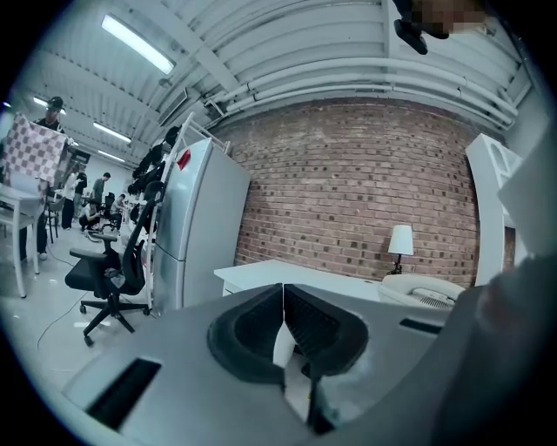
Of the spot at 214,304 and the spot at 278,233, which has the smaller depth? Return JSON.
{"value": "spot at 214,304"}
What's the as-the-crow-flies distance from the spot at 220,133 to the spot at 281,243 in metres? Return JSON.
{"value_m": 1.946}
Work out how far the spot at 263,313 is from the camera's viewpoint. Answer in metres. Return JSON.
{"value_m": 0.075}
How far is the spot at 392,261 from me, looking through this camera in metres? Return JSON.
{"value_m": 0.709}
What's the distance to the spot at 270,117 from the camera position in metres? Return JSON.
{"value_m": 1.363}
Tell me the distance from the camera to the spot at 281,243. Answer in metres. Return JSON.
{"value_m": 1.059}
